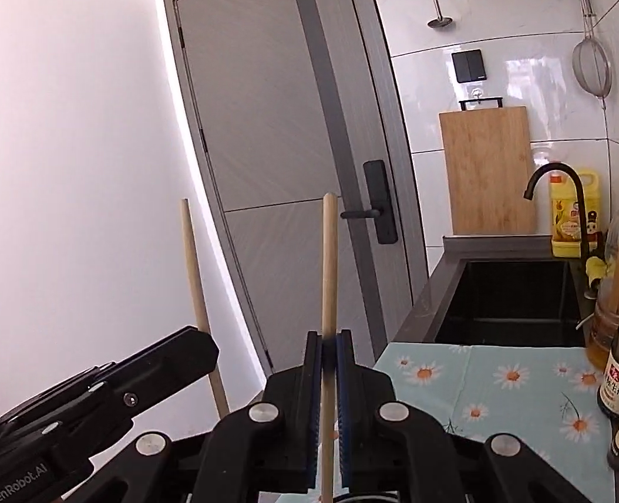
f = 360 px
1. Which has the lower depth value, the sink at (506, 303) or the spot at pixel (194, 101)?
The sink at (506, 303).
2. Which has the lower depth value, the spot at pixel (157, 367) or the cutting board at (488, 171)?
The spot at pixel (157, 367).
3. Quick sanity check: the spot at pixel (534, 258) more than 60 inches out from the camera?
No.
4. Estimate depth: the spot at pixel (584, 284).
About 654 millimetres.
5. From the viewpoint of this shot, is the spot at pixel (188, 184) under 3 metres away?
Yes.
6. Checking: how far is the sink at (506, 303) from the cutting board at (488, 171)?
About 381 millimetres.
